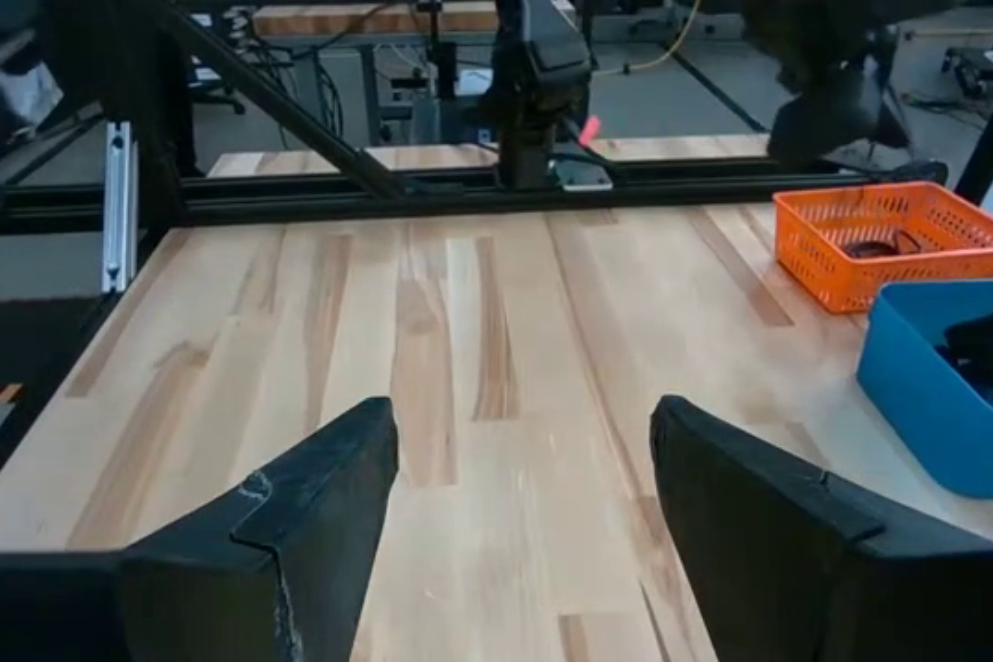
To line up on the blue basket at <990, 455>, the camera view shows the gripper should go down.
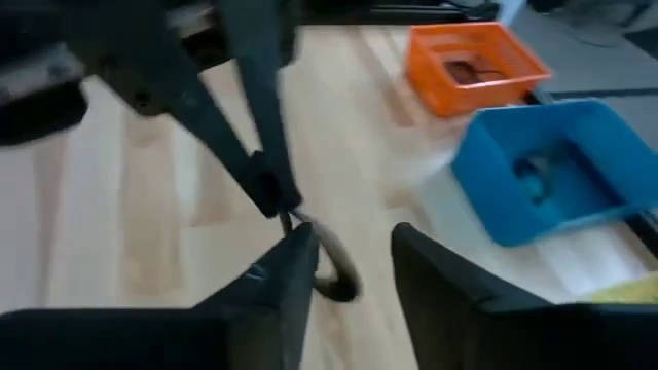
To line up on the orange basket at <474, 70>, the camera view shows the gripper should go up.
